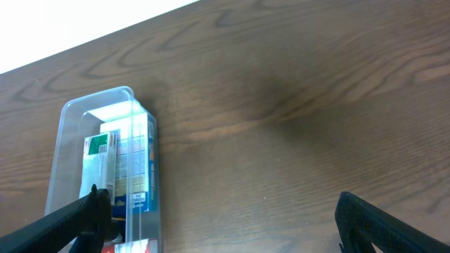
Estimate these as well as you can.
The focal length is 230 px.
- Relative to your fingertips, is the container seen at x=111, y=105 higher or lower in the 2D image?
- higher
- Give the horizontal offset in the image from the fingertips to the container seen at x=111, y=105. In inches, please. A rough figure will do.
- 8 in left
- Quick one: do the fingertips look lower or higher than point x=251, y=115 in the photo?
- lower
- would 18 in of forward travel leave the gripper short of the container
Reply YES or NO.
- NO
